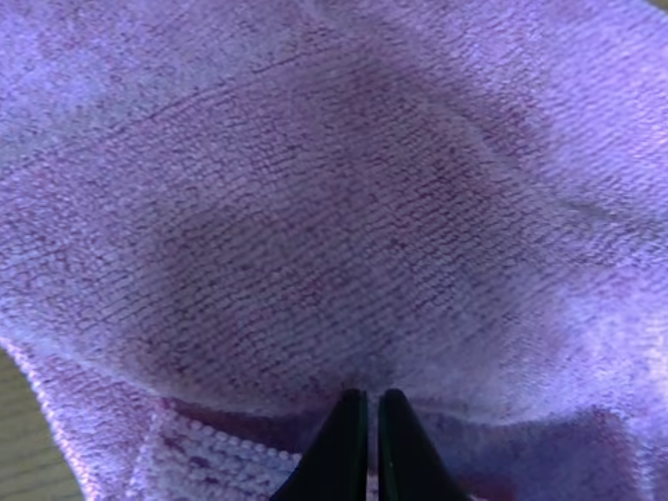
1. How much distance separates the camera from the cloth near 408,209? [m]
0.099
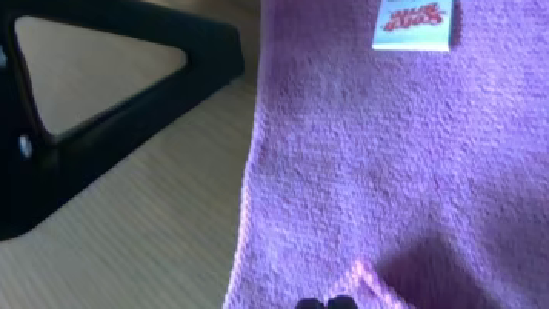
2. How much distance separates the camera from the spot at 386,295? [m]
0.125
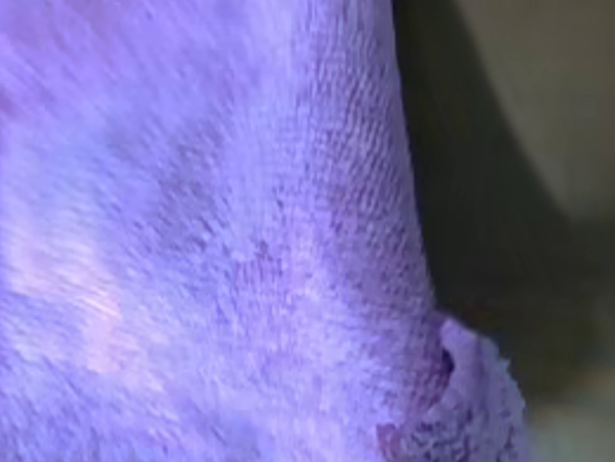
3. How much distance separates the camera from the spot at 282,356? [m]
0.141
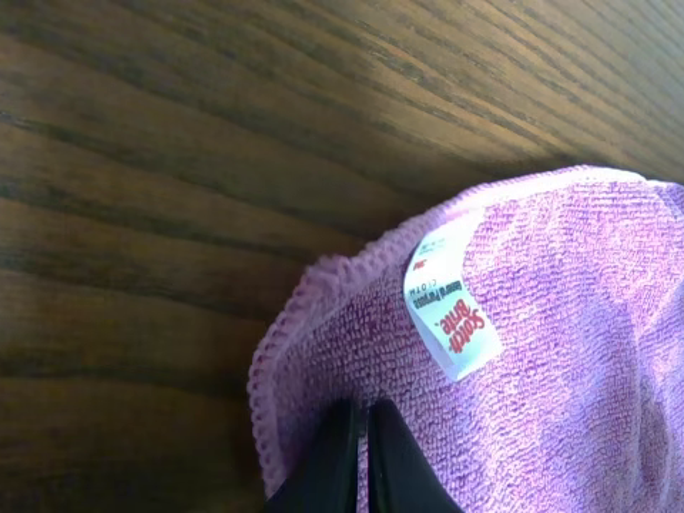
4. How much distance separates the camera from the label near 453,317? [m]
0.109
